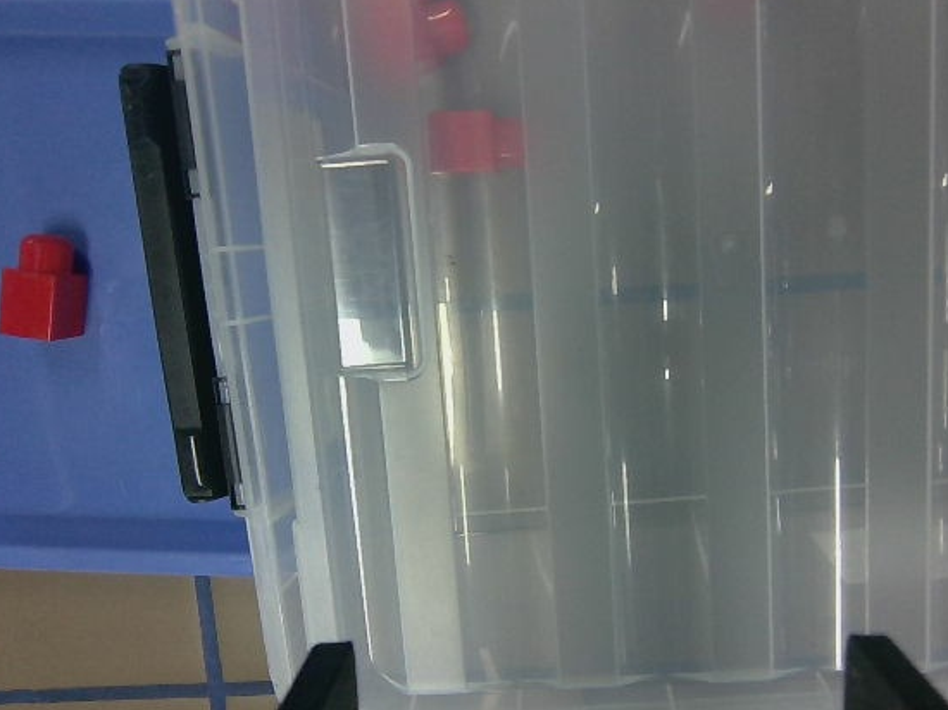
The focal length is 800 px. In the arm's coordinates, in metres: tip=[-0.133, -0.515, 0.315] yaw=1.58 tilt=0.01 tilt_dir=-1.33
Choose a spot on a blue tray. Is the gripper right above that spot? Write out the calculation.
Blue tray: pixel (78, 490)
Where the gripper would land: (565, 404)
Error right in the image: about -0.298 m
Error up in the image: about -0.048 m
Image right, in the arm's axes = (cos(yaw), sin(yaw)) = (cos(1.58), sin(1.58)) = (-0.009, 1.000)
Image up, in the arm's axes = (-sin(yaw), cos(yaw)) = (-1.000, -0.009)
Move = error right * image right + error up * image up = -0.298 * (-0.009, 1.000) + (-0.048) * (-1.000, -0.009) = (0.051, -0.298) m
Goal = tip + move = (-0.133, -0.515) + (0.051, -0.298) = (-0.082, -0.813) m
Length of the move = sqrt(0.051^2 + (-0.298)^2) = 0.302 m
Lined up (within 0.02 m)? 0.302 >= 0.02, so no
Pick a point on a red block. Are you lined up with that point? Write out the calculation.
Red block: pixel (43, 295)
Where the gripper would land: (565, 404)
Error right in the image: about -0.288 m
Error up in the image: about 0.072 m
Image right, in the arm's axes = (cos(yaw), sin(yaw)) = (cos(1.58), sin(1.58)) = (-0.009, 1.000)
Image up, in the arm's axes = (-sin(yaw), cos(yaw)) = (-1.000, -0.009)
Move = error right * image right + error up * image up = -0.288 * (-0.009, 1.000) + 0.072 * (-1.000, -0.009) = (-0.069, -0.289) m
Goal = tip + move = (-0.133, -0.515) + (-0.069, -0.289) = (-0.202, -0.804) m
Length of the move = sqrt((-0.069)^2 + (-0.289)^2) = 0.297 m
Lined up (within 0.02 m)? 0.297 >= 0.02, so no
